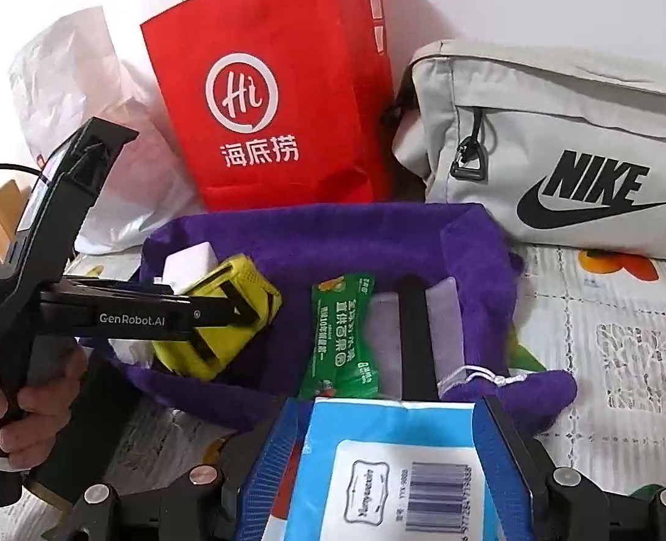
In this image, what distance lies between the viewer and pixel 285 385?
0.828ft

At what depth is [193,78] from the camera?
0.340m

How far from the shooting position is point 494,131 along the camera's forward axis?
28.0 cm

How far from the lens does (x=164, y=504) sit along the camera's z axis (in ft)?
0.208

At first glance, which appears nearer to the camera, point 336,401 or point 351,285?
point 336,401

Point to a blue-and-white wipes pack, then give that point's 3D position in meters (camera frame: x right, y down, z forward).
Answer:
(384, 533), at (0.017, 0.100, 0.119)

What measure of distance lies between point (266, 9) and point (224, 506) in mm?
349

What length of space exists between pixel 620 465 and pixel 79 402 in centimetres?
35.5

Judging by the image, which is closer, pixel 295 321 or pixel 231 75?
pixel 295 321

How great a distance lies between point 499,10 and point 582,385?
14.81 inches

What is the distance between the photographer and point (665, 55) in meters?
0.250

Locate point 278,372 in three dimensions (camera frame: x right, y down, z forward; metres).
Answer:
(-0.040, 0.071, 0.262)

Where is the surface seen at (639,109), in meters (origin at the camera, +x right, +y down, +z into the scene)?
(0.249, -0.146, 0.221)

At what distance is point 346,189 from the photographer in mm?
371

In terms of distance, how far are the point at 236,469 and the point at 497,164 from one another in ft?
0.969

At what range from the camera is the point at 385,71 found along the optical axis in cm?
36.0

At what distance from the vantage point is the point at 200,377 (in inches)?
10.21
